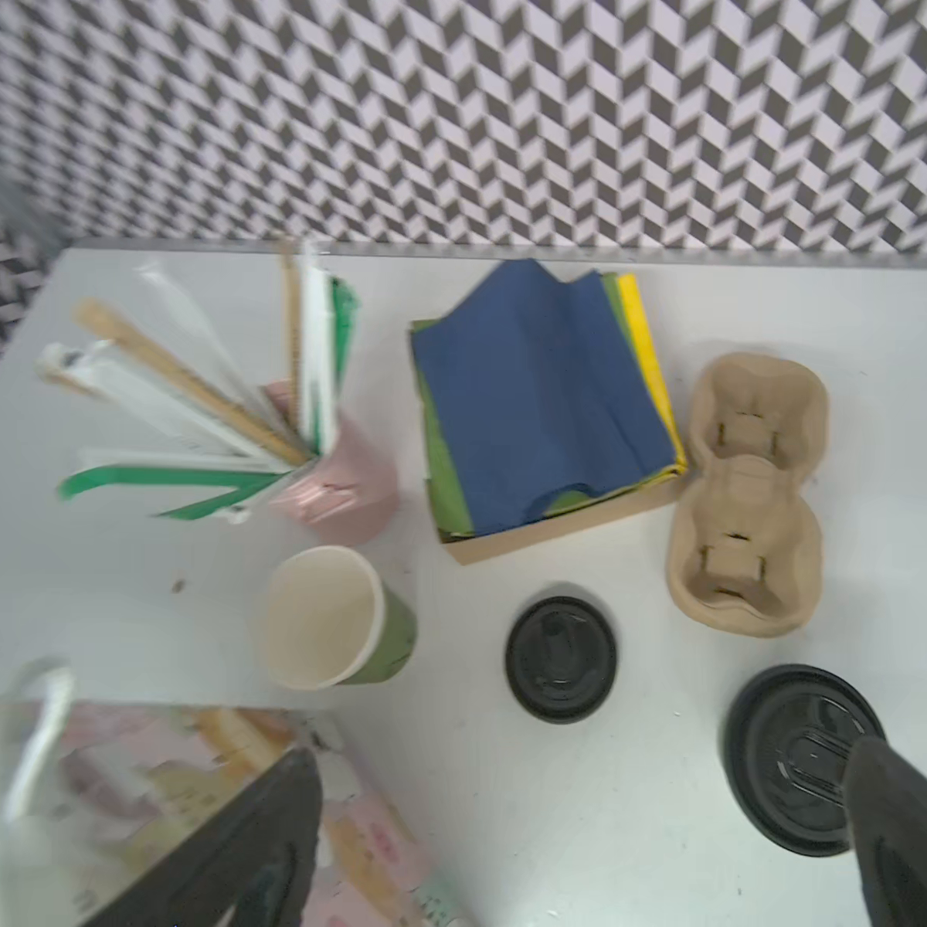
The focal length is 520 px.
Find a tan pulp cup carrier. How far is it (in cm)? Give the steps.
Location: (744, 565)
Edges: (735, 633), (778, 358)
Apparent span = √((778 - 735)² + (633 - 358)²) = 278 px
True span ≈ 21.7 cm
Depth = focal length · true span / apparent span = 520 · 21.7 / 278 = 40.6 cm
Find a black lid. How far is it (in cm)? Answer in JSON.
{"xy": [796, 722], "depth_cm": 28.3}
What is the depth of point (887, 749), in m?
0.09
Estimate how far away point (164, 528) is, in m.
0.49
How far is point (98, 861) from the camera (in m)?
0.16
